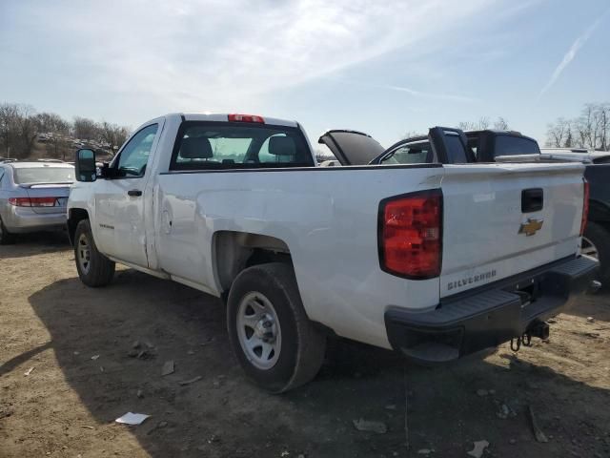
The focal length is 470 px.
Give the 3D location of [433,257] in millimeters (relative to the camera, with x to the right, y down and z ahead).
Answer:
(610, 134, 2234)

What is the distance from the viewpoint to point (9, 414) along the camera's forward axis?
3043 millimetres

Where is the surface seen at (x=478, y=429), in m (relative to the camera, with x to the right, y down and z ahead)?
(1.01, 1.16, 2.72)

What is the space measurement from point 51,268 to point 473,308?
6.88 metres

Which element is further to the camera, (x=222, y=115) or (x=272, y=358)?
(x=222, y=115)

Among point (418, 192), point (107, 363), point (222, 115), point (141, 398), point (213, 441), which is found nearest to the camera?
point (418, 192)

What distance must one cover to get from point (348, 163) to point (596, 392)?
3.53 meters

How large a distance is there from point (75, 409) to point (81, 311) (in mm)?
2208

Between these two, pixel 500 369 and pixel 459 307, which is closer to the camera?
pixel 459 307

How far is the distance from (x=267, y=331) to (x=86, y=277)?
12.6 feet

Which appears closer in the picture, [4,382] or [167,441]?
[167,441]

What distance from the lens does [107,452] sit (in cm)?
263

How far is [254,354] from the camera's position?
328 centimetres

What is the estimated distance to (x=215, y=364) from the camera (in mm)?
3705

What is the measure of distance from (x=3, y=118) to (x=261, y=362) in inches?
3613

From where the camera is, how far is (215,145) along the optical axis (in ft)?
15.0

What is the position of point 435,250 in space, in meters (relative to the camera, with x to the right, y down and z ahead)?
(0.62, 0.10, 2.23)

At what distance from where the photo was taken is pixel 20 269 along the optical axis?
728cm

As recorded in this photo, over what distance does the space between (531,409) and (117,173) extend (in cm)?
430

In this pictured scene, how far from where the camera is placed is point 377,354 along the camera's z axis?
3.76 m

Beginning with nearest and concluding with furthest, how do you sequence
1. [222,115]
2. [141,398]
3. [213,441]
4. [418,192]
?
[418,192] < [213,441] < [141,398] < [222,115]

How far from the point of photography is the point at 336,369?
351 cm

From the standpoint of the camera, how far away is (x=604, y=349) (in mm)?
3830
